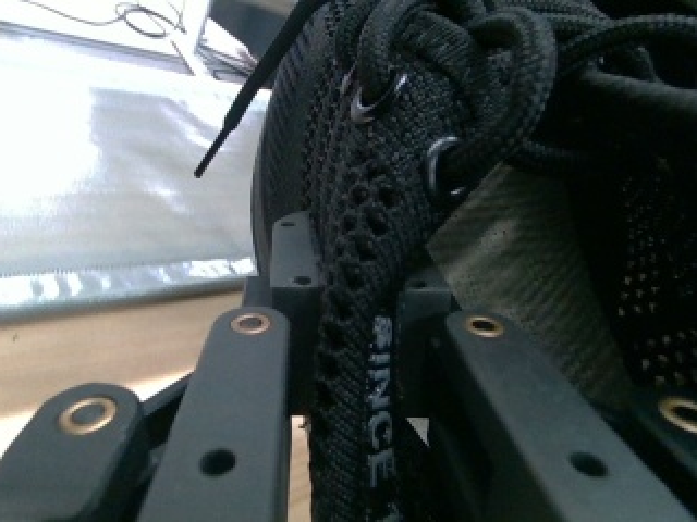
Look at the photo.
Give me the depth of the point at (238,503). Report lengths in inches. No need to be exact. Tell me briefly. 2 inches or so.
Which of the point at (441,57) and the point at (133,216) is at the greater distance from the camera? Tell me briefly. Looks like the point at (133,216).
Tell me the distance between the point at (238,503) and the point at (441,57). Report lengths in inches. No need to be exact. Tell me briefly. 3 inches or so.
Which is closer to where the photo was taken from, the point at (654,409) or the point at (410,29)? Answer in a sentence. The point at (654,409) is the nearer one.
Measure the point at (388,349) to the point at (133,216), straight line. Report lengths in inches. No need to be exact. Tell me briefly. 12 inches or so.
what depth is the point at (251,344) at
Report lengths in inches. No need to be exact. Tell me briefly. Depth: 3 inches.
